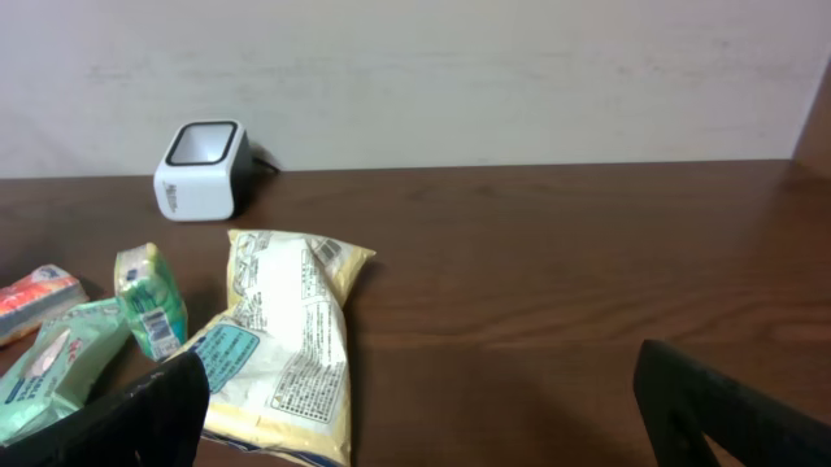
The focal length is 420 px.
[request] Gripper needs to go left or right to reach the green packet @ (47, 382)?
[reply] Relative to the gripper, the green packet @ (47, 382) is on the left.
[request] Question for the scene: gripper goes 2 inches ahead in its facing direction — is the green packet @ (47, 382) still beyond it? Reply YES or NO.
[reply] YES
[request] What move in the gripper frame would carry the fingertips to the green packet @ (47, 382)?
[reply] Using the gripper's own axes, the move from the fingertips to the green packet @ (47, 382) is 9.1 inches left, 4.9 inches down and 5.0 inches forward.
